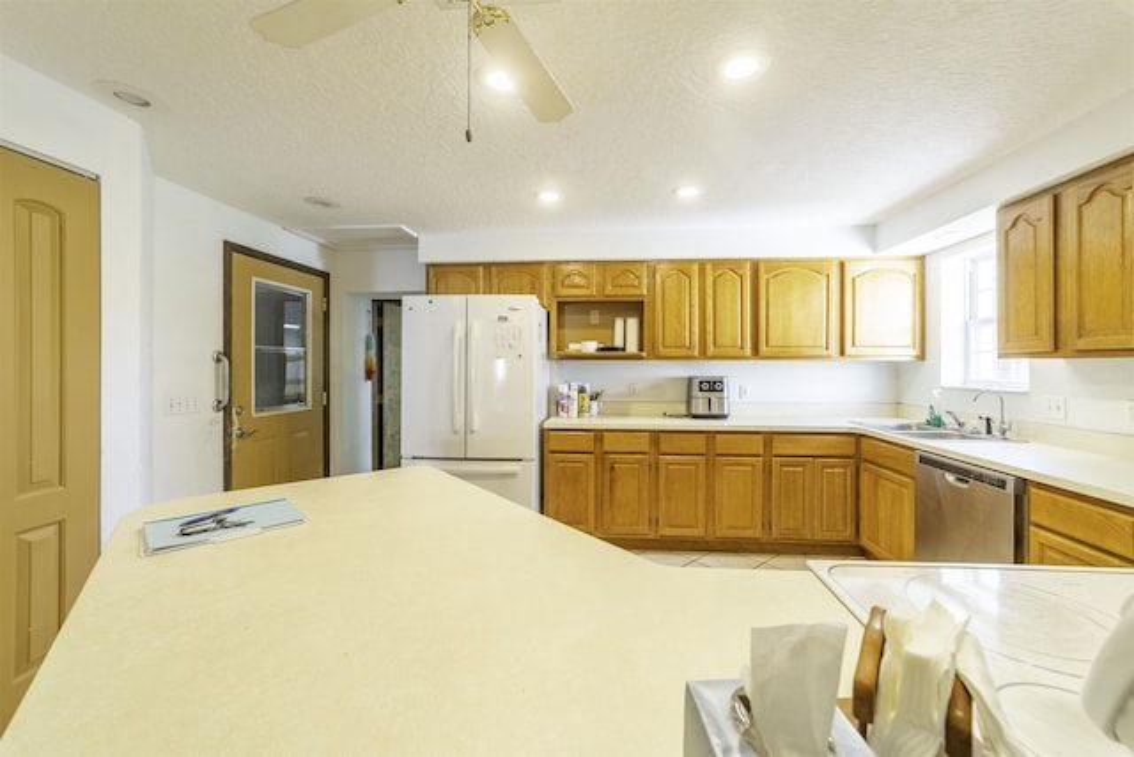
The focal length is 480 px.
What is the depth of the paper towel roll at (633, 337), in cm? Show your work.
Edges: (632, 316), (632, 352)
Real span ≈ 28.0 cm
Span in pixels = 352 − 316 = 36 px
Distance from the camera = focal length × real span ÷ span in pixels = 480 × 28.0 ÷ 36 = 373.3 cm
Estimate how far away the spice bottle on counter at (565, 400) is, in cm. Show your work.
Edges: (566, 382), (566, 417)
Real span ≈ 27.2 cm
Span in pixels = 417 − 382 = 35 px
Distance from the camera = focal length × real span ÷ span in pixels = 480 × 27.2 ÷ 35 = 373.0 cm
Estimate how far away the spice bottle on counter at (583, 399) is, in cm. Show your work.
Edges: (582, 383), (583, 418)
Real span ≈ 27.3 cm
Span in pixels = √((583 − 582)² + (418 − 383)²) = 35 px
Distance from the camera = focal length × real span ÷ span in pixels = 480 × 27.3 ÷ 35 = 374.4 cm
